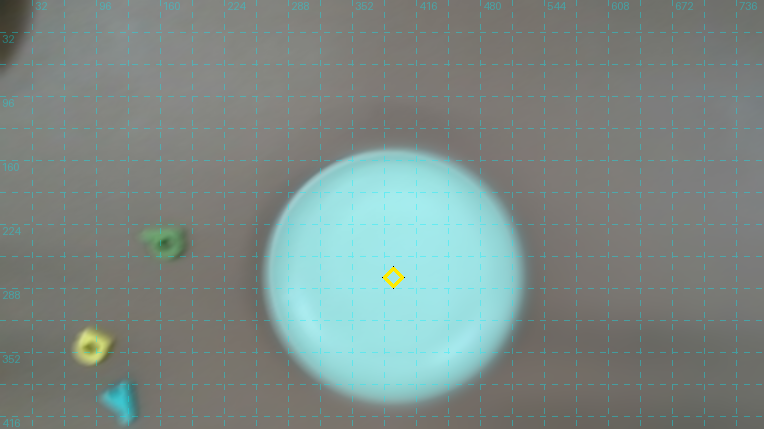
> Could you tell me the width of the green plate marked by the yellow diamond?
Something like 20.1cm.
